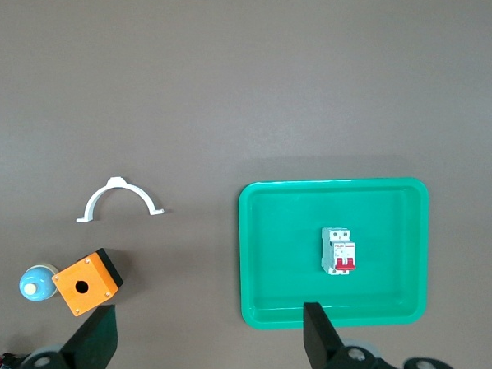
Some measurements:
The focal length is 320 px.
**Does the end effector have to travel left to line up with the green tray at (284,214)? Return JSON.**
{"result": false}

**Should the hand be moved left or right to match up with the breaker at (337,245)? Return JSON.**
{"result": "right"}

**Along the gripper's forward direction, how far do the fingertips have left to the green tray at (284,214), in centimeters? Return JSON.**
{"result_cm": 41.1}

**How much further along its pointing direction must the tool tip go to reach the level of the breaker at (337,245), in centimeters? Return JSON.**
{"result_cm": 34.8}

